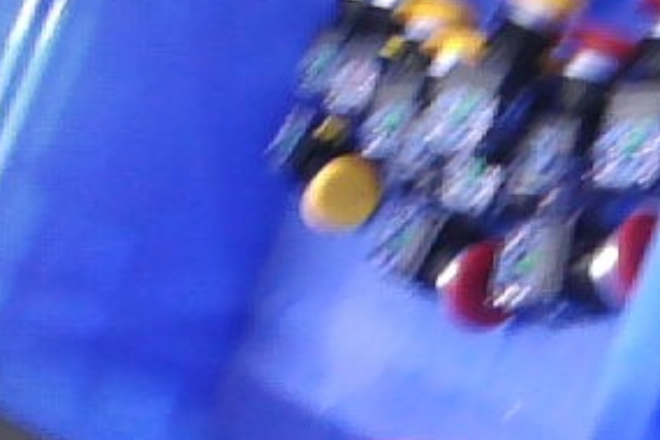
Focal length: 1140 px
need width of the yellow button seen at (x=339, y=200)
In millimeters, please. No need to be exact.
approximately 40 mm
What's the range from the camera to the yellow button seen at (x=339, y=200)? In millimeters, please. No need to be exact.
approximately 573 mm
